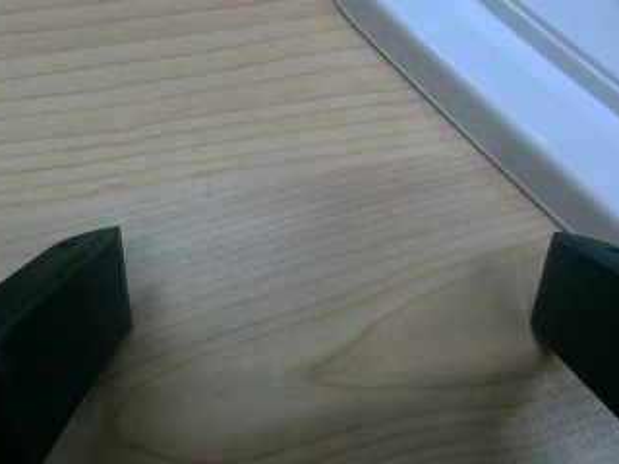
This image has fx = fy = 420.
Question: Distance of the spot at (57, 161) from the lens?
Answer: 4.4 inches.

Question: What's the front-to-back distance from the spot at (327, 298) to the spot at (416, 132), relative to the camera?
Answer: 0.9 inches.

Question: The spot at (265, 116) closer than the spot at (6, 289)?
Answer: No.

Question: Can you measure the spot at (610, 232) to the spot at (57, 161)?
Answer: 5.7 inches.

Question: Depth of the spot at (610, 232) from the viewer?
Answer: 4.2 inches.

Question: What's the depth of the spot at (618, 232) in this frame?
Answer: 4.2 inches.

Question: Length of the straight line joining the spot at (265, 116) and the spot at (327, 298)?
Answer: 2.2 inches.

